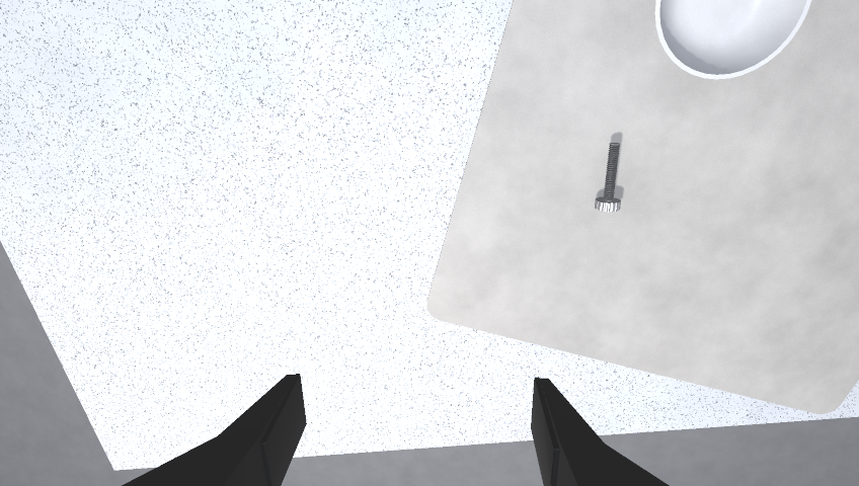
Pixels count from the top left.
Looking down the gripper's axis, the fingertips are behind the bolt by 25 centimeters.
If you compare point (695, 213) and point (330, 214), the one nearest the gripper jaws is point (330, 214).
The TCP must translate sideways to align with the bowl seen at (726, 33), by 20 centimeters right.
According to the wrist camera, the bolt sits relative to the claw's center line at 1 centimeter up.
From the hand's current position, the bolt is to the right.
